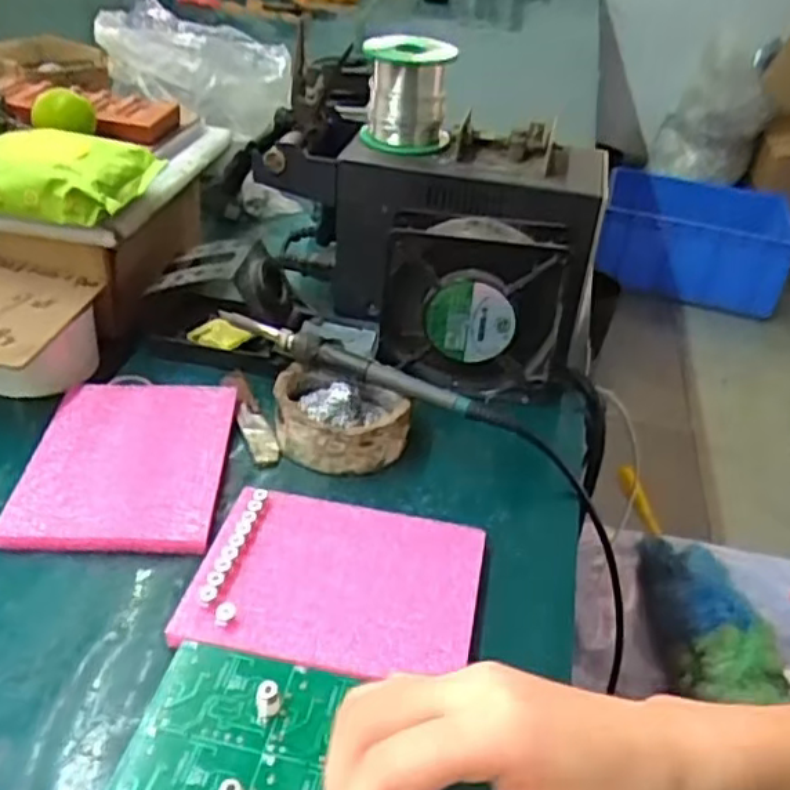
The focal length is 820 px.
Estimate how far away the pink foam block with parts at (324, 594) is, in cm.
41.2
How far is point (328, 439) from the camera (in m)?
0.501
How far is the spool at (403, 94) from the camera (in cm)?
56.9
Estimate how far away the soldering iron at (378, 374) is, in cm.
51.9
